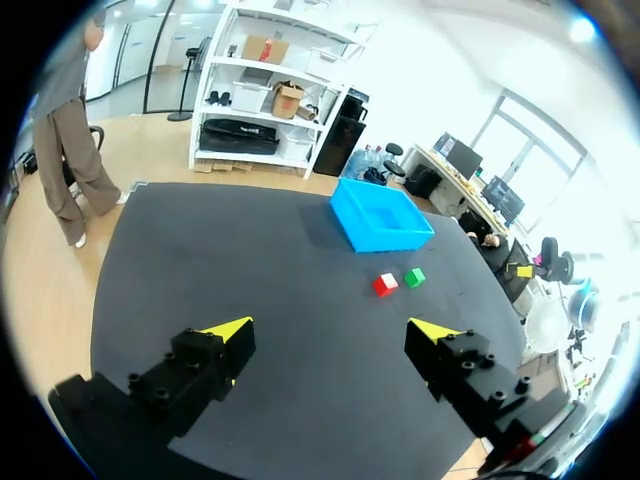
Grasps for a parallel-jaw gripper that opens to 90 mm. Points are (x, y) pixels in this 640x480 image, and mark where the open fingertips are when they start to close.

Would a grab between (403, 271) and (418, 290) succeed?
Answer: Yes

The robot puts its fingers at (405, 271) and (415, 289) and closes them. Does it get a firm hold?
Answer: Yes

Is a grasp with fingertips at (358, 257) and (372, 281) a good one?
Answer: No

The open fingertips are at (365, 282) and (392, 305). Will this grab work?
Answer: No

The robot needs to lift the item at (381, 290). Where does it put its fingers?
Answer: [[376, 274], [390, 299]]

